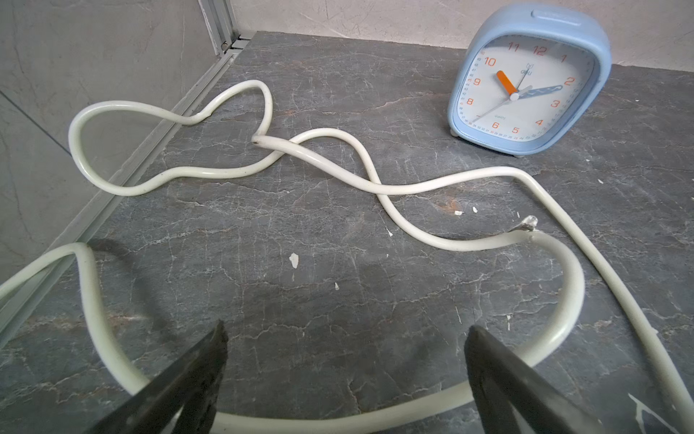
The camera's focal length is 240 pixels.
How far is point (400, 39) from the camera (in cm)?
36.6
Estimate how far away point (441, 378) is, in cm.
13.3
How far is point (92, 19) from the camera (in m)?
0.24
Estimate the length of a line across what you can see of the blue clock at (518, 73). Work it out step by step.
Actual span ≈ 9.1 cm
Edges: (467, 51), (589, 105)
Apparent span = sqrt((589 - 467)^2 + (105 - 51)^2) = 133 px
